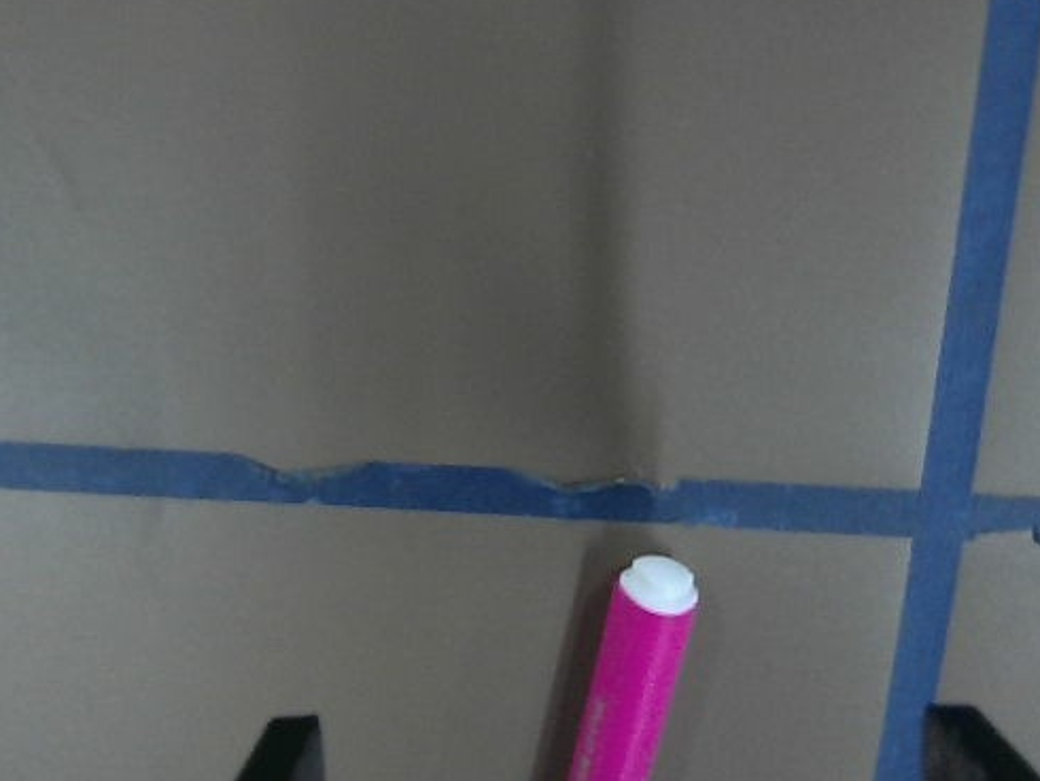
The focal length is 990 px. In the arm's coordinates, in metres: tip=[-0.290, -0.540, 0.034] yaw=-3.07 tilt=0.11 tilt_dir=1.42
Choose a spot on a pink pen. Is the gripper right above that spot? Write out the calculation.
Pink pen: pixel (650, 620)
Going straight down, the gripper lands at: (608, 643)
Offset right in the image: about 0.007 m
Offset up in the image: about 0.006 m
Image right, in the arm's axes = (cos(yaw), sin(yaw)) = (cos(-3.07), sin(-3.07)) = (-0.997, -0.072)
Image up, in the arm's axes = (-sin(yaw), cos(yaw)) = (0.072, -0.997)
Move = offset right * image right + offset up * image up = 0.007 * (-0.997, -0.072) + 0.006 * (0.072, -0.997) = (-0.007, -0.006) m
Target = tip + move = (-0.290, -0.540) + (-0.007, -0.006) = (-0.297, -0.546) m
Length of the move = sqrt((-0.007)^2 + (-0.006)^2) = 0.009 m
Lined up (within 0.02 m)? 0.009 < 0.02, so yes
